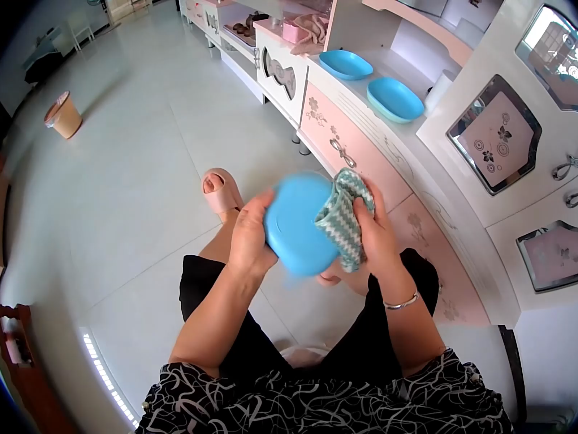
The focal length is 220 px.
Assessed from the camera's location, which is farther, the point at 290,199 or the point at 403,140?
the point at 403,140

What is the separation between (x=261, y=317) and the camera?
674 mm

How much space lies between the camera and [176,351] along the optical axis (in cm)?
24.3

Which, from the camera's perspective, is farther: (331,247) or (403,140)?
(403,140)

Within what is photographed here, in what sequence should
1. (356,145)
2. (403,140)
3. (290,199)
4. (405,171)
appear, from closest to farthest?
1. (290,199)
2. (403,140)
3. (405,171)
4. (356,145)

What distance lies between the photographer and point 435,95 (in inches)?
13.81

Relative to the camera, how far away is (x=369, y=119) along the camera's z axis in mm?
441

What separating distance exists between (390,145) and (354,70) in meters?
0.212

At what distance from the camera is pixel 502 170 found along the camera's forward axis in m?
0.252

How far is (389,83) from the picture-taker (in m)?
0.407

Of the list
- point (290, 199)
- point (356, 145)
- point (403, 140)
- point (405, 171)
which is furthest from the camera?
point (356, 145)

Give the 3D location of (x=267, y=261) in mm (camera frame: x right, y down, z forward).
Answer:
(-27, 56, 278)

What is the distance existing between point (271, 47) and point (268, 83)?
0.187m

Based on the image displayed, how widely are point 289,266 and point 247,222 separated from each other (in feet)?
0.263

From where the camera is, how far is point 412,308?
24.5cm

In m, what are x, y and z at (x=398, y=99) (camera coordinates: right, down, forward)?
(0.243, -0.267, 0.405)

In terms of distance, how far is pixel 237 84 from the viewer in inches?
39.35

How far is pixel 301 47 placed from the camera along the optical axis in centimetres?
46.3

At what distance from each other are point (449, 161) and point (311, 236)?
36.1 centimetres

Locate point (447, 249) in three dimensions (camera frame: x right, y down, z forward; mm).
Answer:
(378, 77, 429)

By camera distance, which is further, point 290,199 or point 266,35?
point 266,35

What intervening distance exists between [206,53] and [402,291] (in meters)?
1.642

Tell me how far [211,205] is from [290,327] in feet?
1.497
